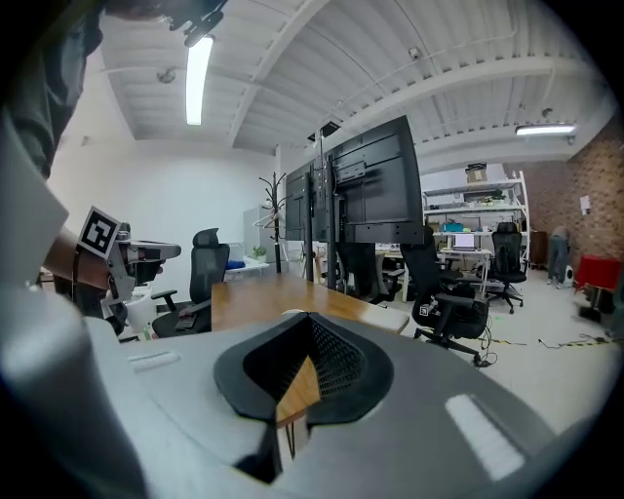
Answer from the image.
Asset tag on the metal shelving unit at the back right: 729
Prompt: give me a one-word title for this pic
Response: Workspace

Prompt: Need depth of the point near column 258, row 292 from the camera.
Response: Approximately 2.5 feet.

Prompt: Determine whether pixel column 321, row 134 is positioned farther from the camera than pixel column 243, row 209.
Response: no

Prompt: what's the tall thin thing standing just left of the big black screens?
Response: It's a dark coat rack with branching hooks.

Prompt: How much is the distance from the point near column 258, row 292 to pixel column 360, row 118?
Response: Roughly 8.2 feet.

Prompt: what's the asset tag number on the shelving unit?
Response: The shelving unit's asset tag is 729.

Prompt: checking depth order, pixel column 433, row 276 or pixel column 360, row 118 nearer the camera?
Response: The closer one is pixel column 433, row 276.

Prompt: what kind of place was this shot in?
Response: An office or lab workspace

